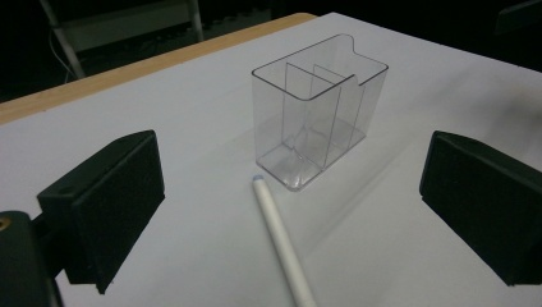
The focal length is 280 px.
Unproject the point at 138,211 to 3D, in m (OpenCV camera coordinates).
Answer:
(-0.038, 0.017, 0.079)

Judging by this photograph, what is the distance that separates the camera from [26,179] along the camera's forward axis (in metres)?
0.283

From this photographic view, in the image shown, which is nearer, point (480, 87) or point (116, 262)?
point (116, 262)

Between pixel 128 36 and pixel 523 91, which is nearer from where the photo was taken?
pixel 523 91

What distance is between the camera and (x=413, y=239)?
231 mm

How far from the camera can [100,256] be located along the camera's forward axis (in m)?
0.064

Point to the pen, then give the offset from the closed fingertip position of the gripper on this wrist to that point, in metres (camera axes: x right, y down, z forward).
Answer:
(281, 242), offset (-0.001, 0.068, 0.107)

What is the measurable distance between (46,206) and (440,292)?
239mm

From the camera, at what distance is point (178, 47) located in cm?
209.0

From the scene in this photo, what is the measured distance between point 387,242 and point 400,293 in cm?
4.1

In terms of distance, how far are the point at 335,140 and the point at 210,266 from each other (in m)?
0.158

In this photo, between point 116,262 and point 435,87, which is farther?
point 435,87

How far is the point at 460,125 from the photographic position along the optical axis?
0.341m

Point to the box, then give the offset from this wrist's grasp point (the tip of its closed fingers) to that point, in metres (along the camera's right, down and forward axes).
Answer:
[320, 109], offset (0.028, -0.036, 0.102)

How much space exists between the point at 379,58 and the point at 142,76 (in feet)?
1.333

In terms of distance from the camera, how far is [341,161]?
299 millimetres

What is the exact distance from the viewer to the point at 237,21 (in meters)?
2.596

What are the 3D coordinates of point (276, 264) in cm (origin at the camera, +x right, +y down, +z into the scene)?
(0.4, 8.6, 21.7)

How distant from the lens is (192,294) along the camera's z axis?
0.657ft
